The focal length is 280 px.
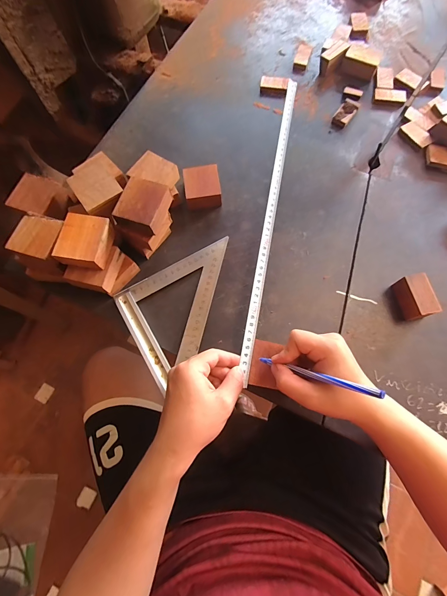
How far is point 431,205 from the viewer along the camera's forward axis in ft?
1.476

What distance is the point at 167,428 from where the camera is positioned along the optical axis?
0.924ft

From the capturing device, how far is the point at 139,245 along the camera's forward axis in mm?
401

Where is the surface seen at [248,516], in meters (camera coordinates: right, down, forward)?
(0.035, 0.306, 0.388)

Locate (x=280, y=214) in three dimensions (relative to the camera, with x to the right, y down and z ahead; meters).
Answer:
(0.092, -0.136, 0.452)

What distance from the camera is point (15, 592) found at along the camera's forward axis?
0.969 m

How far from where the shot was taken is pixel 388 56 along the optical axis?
22.07 inches

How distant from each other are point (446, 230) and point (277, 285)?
0.924 ft

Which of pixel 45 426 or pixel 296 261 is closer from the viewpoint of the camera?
pixel 296 261

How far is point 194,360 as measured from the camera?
308 millimetres

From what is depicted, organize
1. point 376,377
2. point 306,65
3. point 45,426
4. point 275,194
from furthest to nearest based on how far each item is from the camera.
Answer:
point 45,426 → point 306,65 → point 275,194 → point 376,377

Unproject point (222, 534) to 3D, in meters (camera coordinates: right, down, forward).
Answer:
(-0.001, 0.315, 0.371)

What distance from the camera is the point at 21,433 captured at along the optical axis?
1.133m

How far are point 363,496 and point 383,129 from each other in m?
0.611

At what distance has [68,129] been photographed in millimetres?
689

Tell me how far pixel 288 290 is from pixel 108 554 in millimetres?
355

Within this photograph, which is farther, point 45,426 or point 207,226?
point 45,426

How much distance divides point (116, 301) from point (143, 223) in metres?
0.118

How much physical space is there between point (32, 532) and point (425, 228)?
1543 millimetres

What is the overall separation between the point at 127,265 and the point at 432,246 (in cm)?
46.1

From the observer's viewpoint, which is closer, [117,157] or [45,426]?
[117,157]

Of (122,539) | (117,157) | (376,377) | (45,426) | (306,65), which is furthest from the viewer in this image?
(45,426)

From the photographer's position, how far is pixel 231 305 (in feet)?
1.313
